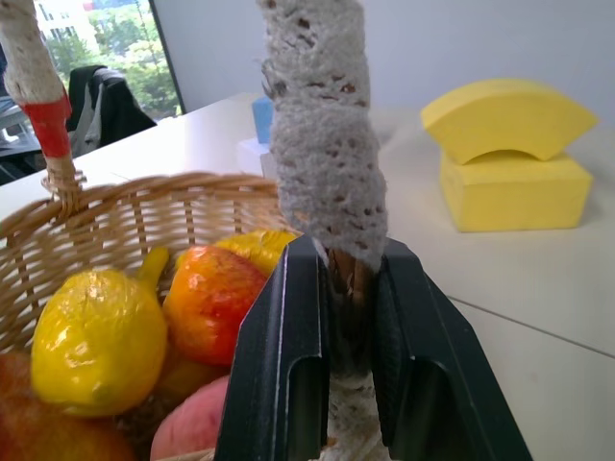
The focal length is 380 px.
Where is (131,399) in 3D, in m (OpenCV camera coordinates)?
(-0.069, 0.068, 0.151)

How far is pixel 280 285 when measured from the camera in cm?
6.8

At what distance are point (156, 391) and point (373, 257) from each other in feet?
0.49

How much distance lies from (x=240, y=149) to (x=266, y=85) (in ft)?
1.34

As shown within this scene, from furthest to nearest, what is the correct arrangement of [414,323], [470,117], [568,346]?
[470,117], [568,346], [414,323]

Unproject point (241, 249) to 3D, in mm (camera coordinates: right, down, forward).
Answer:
(-37, 12, 230)

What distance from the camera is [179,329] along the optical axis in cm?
17.9

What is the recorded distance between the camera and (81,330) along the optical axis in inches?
5.79

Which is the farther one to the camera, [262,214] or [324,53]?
[262,214]

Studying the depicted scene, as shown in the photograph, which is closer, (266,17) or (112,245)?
(266,17)

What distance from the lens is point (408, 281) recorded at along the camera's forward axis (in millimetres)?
68

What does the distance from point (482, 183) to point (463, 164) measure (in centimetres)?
3.0

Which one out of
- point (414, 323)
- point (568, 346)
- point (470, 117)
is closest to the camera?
point (414, 323)

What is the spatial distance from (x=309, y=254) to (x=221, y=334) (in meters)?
0.11

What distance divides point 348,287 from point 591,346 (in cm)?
21.0

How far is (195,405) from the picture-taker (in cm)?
14.5

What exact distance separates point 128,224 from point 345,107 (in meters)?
0.21

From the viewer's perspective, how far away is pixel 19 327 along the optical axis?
7.54 inches

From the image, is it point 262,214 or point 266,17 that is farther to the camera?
point 262,214

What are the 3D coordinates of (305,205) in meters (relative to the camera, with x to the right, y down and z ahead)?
(0.000, -0.004, 0.066)

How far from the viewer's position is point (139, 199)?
23.8 cm

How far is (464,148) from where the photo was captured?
0.32 meters

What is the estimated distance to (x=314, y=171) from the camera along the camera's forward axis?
6.5 centimetres
